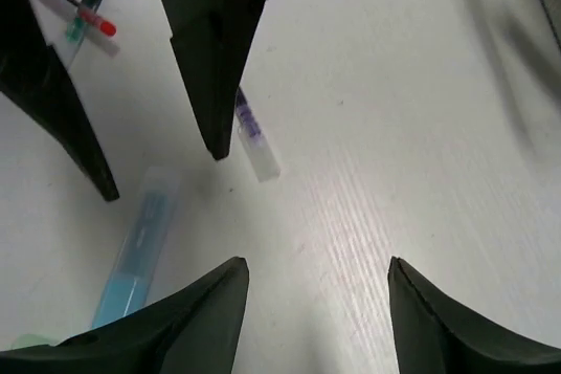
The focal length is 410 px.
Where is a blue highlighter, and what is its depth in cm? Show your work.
Pixel: (127, 289)
Opposite edges: (122, 245), (157, 258)
Span in pixels = √((157 - 122)² + (258 - 245)²) = 37 px
True span ≈ 2.2 cm
Depth = focal length · true span / span in pixels = 410 · 2.2 / 37 = 24.4 cm
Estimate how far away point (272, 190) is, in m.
0.28
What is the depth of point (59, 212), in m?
0.26
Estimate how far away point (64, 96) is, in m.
0.12
